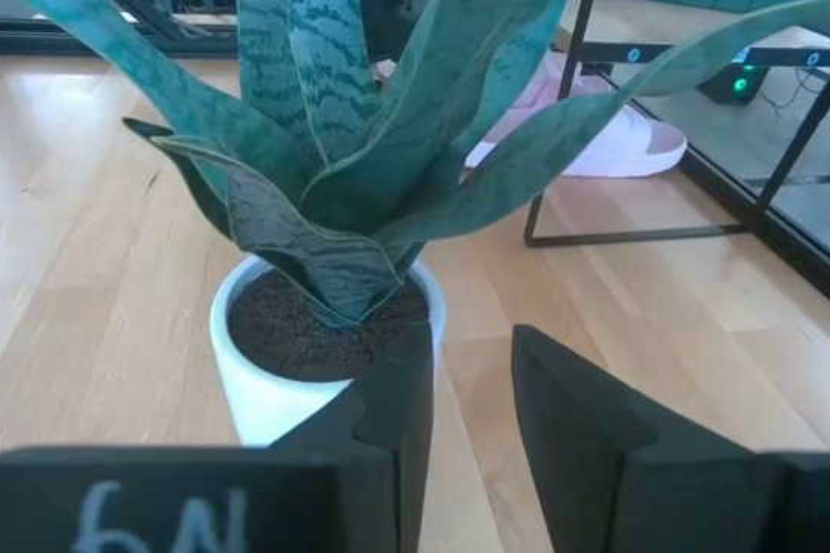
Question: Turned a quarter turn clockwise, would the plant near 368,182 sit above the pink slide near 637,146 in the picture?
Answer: yes

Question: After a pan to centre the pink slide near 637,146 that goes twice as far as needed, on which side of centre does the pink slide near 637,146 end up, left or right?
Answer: left

